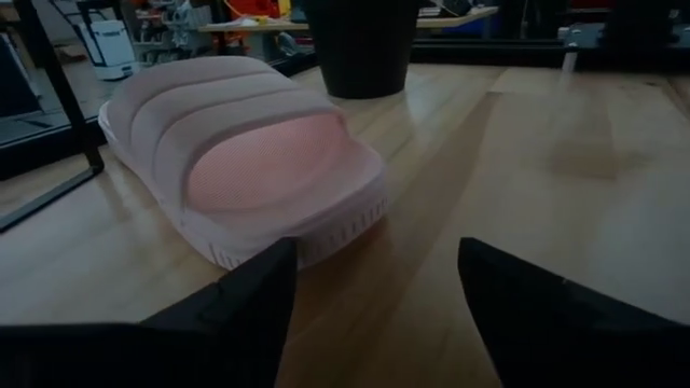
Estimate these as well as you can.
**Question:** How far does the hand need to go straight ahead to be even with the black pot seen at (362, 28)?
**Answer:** about 25.7 centimetres

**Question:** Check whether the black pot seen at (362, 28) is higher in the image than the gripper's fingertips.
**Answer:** yes

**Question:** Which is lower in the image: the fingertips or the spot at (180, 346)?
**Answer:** the spot at (180, 346)

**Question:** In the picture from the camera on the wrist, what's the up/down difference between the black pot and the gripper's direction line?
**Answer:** up by 9.2 centimetres

